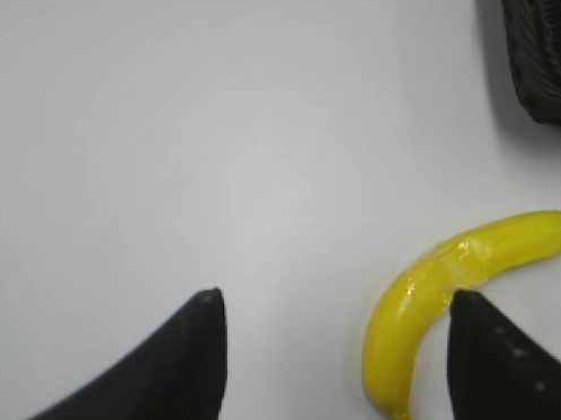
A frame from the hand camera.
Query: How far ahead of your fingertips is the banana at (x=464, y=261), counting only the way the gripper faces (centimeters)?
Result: About 22.4 centimeters along the axis.
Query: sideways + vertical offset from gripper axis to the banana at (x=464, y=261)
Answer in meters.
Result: Move 0.086 meters to the right and 0.104 meters down.
